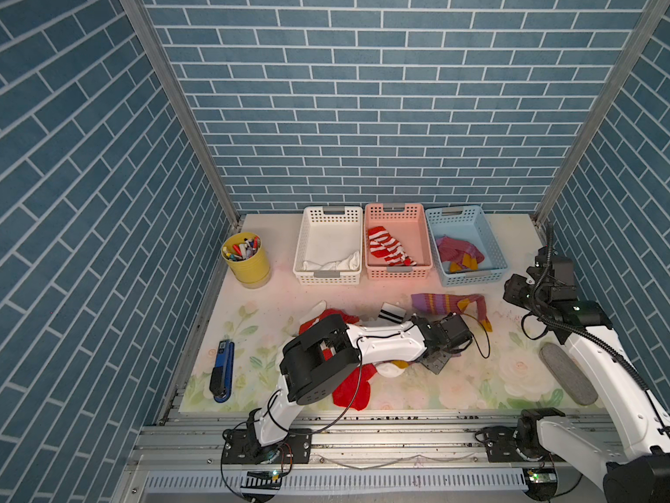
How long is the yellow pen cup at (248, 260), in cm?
18.4
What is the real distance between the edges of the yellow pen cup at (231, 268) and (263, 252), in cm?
10.3
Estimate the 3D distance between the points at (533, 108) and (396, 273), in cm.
63.9
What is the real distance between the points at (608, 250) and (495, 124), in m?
0.49
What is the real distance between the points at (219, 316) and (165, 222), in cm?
31.3
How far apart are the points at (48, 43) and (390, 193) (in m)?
0.90
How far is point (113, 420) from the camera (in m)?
0.69
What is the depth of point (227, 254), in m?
0.94
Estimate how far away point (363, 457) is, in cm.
74.2
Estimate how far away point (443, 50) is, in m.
0.82
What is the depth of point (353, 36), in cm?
79.2
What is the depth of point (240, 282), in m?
1.00
